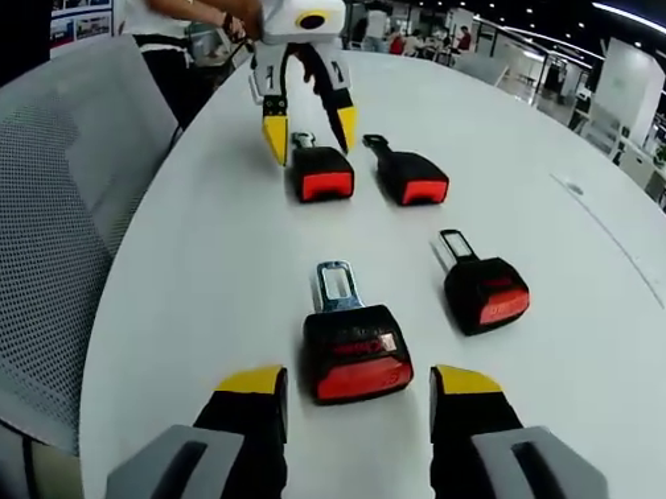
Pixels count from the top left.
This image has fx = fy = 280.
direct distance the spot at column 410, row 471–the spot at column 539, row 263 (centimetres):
22
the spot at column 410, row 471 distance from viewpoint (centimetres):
11
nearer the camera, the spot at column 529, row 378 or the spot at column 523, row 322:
spot at column 529, row 378
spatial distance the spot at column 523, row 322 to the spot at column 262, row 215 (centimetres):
23
